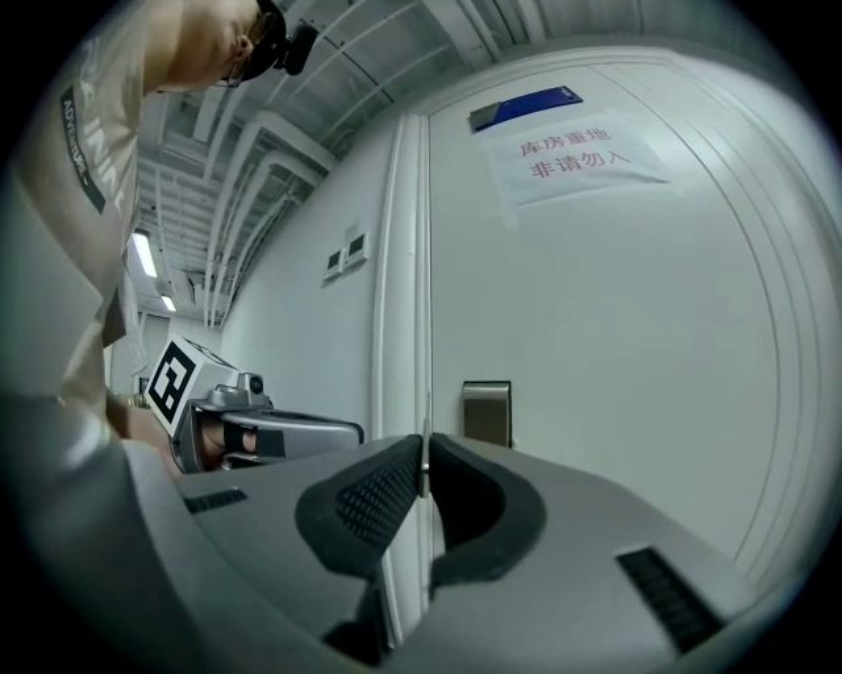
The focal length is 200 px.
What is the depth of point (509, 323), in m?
0.271
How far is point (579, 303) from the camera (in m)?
0.220
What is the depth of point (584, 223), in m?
0.220
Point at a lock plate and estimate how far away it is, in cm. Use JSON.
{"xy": [487, 411], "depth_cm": 25.9}
